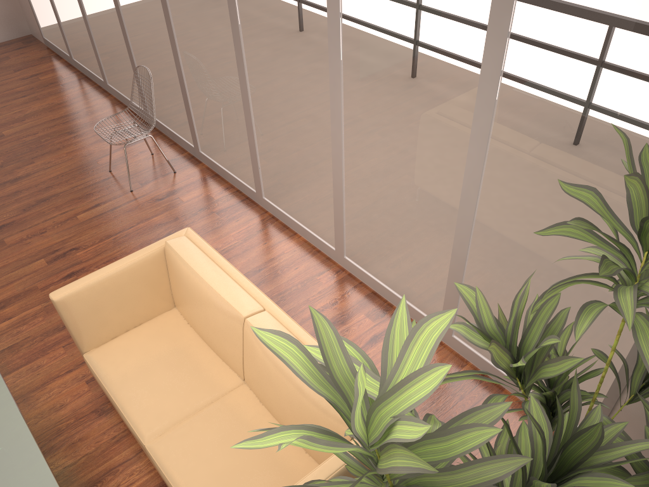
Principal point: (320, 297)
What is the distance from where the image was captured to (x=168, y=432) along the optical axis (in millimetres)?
2766

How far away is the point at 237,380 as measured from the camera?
118 inches

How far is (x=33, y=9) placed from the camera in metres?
7.28

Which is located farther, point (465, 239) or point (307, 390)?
point (465, 239)

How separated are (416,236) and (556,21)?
4.75 ft

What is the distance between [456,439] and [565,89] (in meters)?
1.69

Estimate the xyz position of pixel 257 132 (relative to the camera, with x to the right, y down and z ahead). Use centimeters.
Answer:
(-47, -124, 419)

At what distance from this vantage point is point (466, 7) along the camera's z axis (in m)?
2.31

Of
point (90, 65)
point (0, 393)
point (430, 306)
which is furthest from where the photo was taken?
point (90, 65)

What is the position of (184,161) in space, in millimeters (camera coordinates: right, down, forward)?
(-1303, -1305, 5351)

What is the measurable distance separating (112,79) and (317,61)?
387 cm

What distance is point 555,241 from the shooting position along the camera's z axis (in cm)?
253

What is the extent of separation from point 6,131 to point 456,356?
528 cm

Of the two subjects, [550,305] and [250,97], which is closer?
[550,305]

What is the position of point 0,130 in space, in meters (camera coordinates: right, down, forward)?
(-3.41, -1.78, 5.95)

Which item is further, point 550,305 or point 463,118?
point 463,118

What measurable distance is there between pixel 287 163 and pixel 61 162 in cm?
268

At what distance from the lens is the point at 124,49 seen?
5.48 meters

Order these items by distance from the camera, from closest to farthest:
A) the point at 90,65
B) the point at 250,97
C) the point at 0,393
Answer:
1. the point at 0,393
2. the point at 250,97
3. the point at 90,65

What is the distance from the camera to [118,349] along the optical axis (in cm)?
315

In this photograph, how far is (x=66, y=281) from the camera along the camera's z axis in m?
4.20

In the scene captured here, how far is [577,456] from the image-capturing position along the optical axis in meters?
1.49

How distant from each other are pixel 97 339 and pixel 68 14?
489 cm
